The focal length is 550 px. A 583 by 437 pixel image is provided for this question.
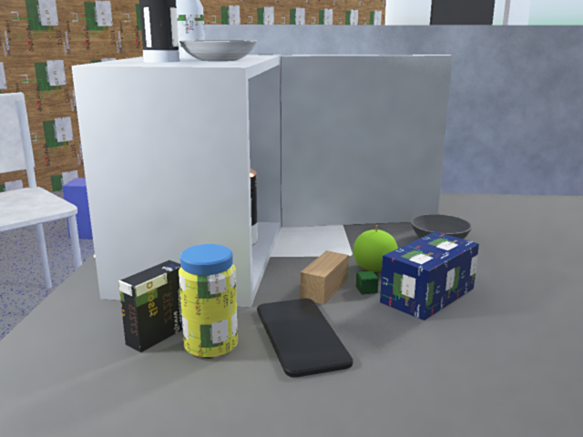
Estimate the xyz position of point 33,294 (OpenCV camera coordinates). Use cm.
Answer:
(-112.1, 33.0, 240.0)

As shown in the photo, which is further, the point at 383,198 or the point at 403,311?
the point at 383,198

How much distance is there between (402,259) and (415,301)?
5.7 cm

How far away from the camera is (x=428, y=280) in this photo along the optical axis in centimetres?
68.3

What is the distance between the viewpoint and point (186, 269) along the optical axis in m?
0.588

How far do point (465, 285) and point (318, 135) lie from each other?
1.220ft

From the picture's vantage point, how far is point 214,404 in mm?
544

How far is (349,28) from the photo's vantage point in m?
1.341

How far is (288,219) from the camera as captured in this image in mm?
1018

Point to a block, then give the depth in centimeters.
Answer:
[324,277], 72.9 centimeters

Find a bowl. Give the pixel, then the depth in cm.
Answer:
[441,225], 99.1 cm

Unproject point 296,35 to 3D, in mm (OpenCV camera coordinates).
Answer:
(12, -450, 1355)

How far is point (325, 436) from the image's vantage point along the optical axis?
50.2 cm

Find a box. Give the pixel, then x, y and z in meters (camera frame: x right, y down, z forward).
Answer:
(151,305), at (-0.159, 0.099, 0.628)

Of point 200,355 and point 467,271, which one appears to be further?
point 467,271

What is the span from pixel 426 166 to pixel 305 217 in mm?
241

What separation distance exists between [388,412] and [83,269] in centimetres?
52.9

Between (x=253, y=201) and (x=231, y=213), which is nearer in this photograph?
(x=231, y=213)

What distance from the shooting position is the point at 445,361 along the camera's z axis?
24.19 inches

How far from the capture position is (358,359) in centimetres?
61.9
